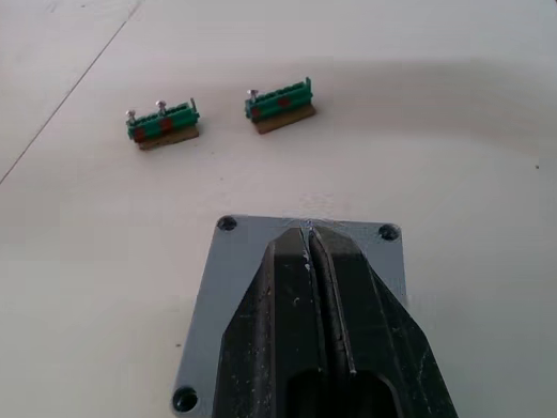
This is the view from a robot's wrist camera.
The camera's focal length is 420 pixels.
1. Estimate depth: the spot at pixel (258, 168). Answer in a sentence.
Seen from the camera, the spot at pixel (258, 168) lies at a depth of 26.6 cm.
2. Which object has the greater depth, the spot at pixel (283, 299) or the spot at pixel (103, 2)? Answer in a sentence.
In terms of distance to the camera, between the spot at pixel (283, 299) and the spot at pixel (103, 2) the larger belongs to the spot at pixel (103, 2).
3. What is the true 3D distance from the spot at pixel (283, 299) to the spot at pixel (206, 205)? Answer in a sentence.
A string stretched from the spot at pixel (283, 299) to the spot at pixel (206, 205) would measure 18.9 cm.
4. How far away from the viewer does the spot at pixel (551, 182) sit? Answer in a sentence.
The spot at pixel (551, 182) is at a depth of 24.6 cm.
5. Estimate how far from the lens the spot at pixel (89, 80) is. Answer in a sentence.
The range from the camera to the spot at pixel (89, 80) is 34.6 cm.
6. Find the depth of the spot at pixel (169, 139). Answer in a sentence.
Judging by eye, the spot at pixel (169, 139) is 28.3 cm from the camera.
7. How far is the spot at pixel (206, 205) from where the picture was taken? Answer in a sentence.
From the lens, the spot at pixel (206, 205) is about 25.0 cm away.
